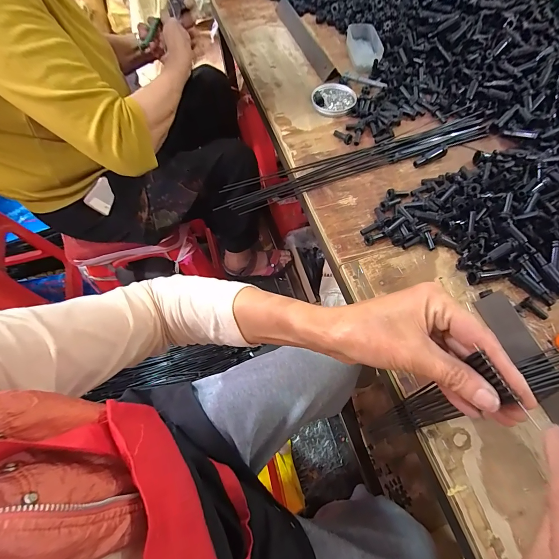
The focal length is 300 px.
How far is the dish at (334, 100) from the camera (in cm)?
63.0
